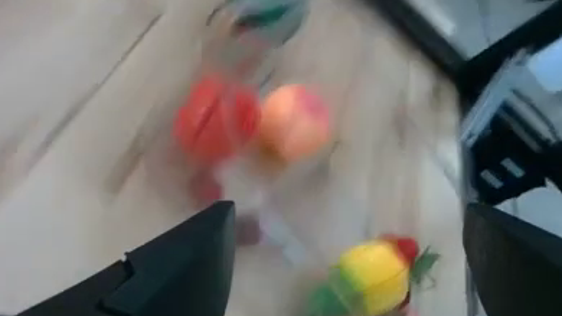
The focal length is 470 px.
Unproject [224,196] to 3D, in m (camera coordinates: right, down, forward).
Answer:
(-0.037, 0.025, 0.313)

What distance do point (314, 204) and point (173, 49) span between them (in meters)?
0.157

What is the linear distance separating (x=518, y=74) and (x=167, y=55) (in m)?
0.486

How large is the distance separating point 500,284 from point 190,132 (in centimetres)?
21.5

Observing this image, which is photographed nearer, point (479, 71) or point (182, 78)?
point (182, 78)

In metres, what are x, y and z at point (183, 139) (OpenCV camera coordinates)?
(-0.057, -0.011, 0.280)

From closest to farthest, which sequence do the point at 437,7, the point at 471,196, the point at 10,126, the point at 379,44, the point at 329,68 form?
the point at 10,126 < the point at 329,68 < the point at 471,196 < the point at 379,44 < the point at 437,7

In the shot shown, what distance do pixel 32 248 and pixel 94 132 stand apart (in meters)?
0.076

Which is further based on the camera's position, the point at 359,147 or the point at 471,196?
the point at 471,196

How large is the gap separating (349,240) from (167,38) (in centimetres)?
20.7

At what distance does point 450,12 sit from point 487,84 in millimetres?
172

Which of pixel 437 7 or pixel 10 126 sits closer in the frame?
pixel 10 126

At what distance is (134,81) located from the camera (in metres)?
0.311

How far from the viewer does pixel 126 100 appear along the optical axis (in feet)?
0.984

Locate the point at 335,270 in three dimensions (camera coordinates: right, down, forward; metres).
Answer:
(0.036, 0.073, 0.306)

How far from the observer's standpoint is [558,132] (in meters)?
0.767

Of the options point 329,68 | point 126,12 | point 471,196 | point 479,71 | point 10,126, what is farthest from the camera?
point 479,71

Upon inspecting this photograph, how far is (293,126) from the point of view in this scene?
12.79 inches

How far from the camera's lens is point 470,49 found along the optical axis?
2.336 feet

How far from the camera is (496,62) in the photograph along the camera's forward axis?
625 millimetres

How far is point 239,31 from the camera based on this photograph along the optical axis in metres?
0.380

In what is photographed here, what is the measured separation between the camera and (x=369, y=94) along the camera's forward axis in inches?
19.49

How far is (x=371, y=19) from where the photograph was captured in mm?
586
